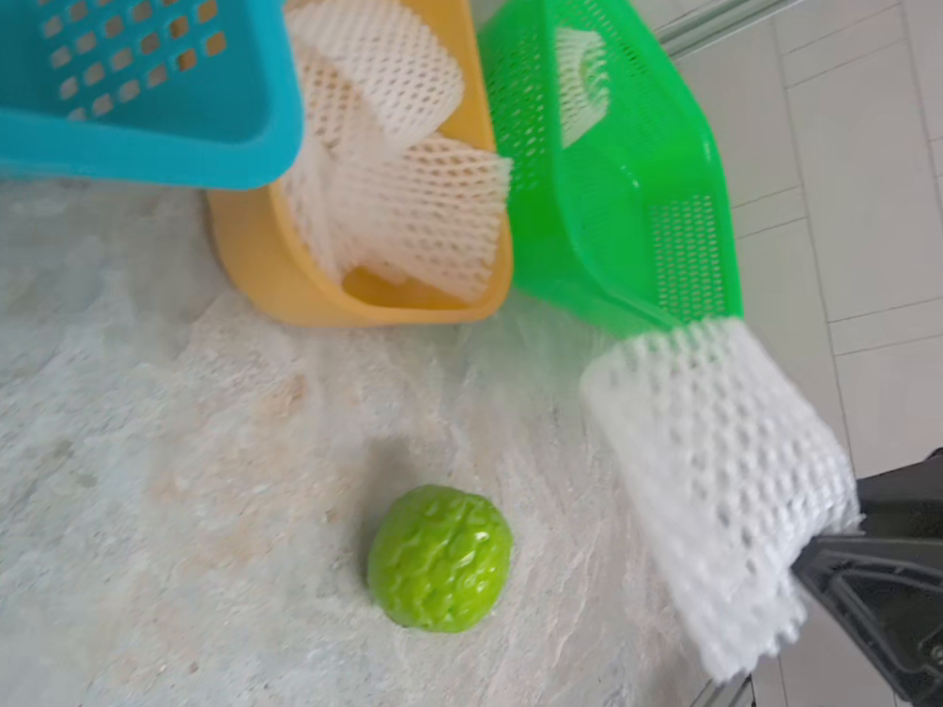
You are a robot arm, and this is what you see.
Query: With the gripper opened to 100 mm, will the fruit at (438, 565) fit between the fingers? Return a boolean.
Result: True
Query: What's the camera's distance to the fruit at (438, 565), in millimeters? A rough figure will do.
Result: 297 mm
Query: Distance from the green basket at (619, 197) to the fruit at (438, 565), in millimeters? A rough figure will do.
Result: 477 mm
